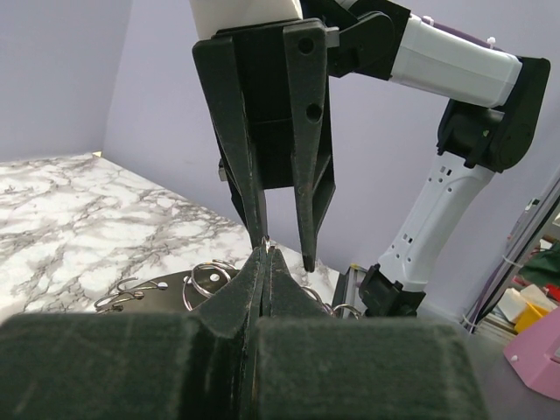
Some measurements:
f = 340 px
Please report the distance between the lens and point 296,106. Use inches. It's 7.0 in away.
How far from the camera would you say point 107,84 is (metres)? The depth is 0.857 m.
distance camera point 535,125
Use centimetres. It's 39.2 cm away.
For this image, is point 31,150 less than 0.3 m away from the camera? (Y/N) N
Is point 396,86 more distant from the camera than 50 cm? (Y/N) Y
